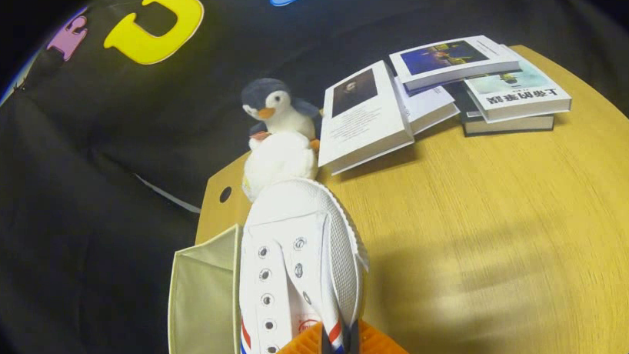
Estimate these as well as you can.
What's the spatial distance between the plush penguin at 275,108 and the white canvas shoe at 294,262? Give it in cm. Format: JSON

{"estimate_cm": 41.9}

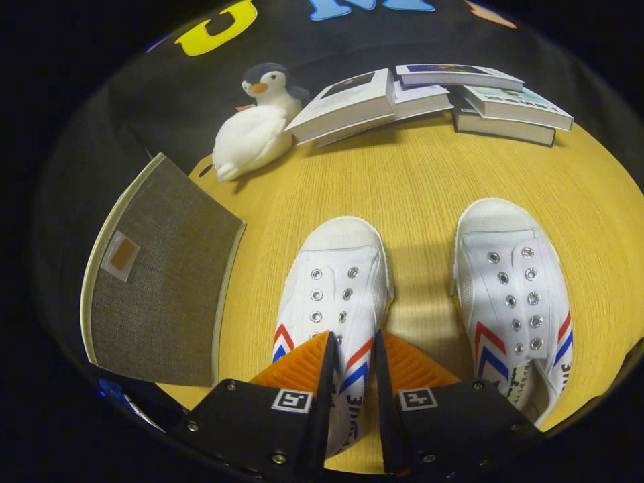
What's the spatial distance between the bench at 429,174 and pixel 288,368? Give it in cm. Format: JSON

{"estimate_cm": 25.6}

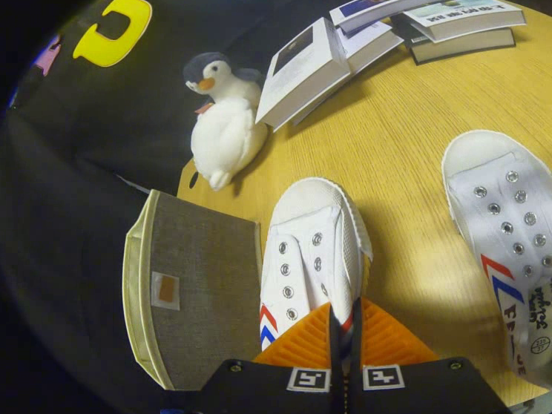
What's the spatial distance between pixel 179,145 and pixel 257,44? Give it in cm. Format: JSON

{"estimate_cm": 50.4}

